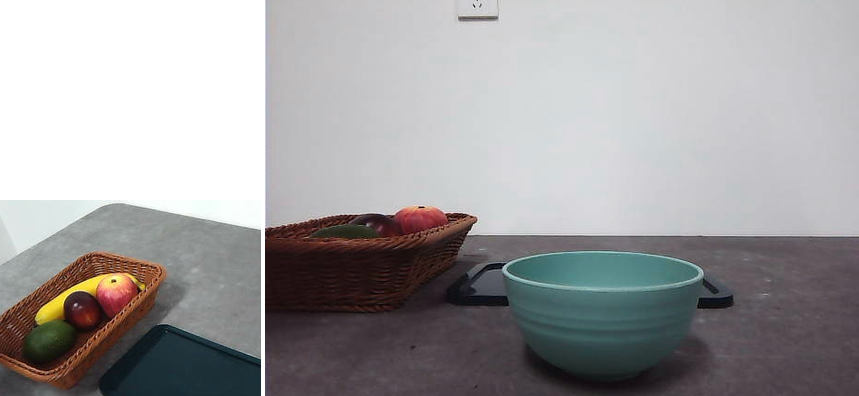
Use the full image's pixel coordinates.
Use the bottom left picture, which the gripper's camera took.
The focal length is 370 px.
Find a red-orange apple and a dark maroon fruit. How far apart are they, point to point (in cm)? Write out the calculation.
Red-orange apple: pixel (114, 292), depth ≈ 59.8 cm
Dark maroon fruit: pixel (81, 308), depth ≈ 59.4 cm
Gap in the image plane ≈ 5.8 cm
Depth gap = 59.8 - 59.4 = 0.4 cm
Distance = √(gap in the image plane² + depth gap²) = √(5.8² + 0.4²) = 5.8 cm
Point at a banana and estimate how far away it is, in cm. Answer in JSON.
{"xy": [52, 310], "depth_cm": 62.3}
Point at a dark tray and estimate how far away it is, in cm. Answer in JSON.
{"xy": [204, 393], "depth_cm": 50.9}
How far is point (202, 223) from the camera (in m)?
0.90
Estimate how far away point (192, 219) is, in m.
0.92
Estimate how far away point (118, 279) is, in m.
0.61
